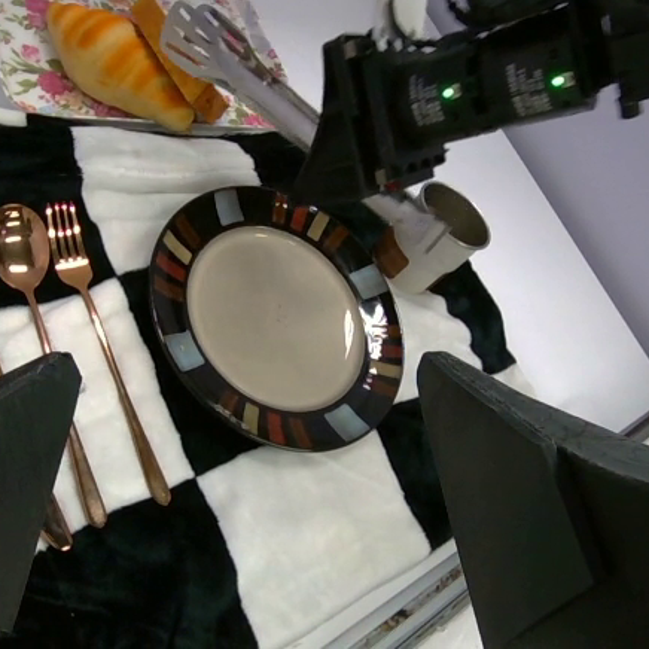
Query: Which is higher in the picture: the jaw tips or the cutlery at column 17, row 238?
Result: The cutlery at column 17, row 238.
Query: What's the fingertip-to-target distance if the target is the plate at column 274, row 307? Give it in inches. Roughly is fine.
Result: 12 inches.
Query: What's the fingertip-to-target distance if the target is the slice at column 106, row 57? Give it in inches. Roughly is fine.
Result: 15 inches.
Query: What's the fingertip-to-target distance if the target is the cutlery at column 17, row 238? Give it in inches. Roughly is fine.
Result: 11 inches.
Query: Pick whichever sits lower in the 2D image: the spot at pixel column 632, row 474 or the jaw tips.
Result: The spot at pixel column 632, row 474.
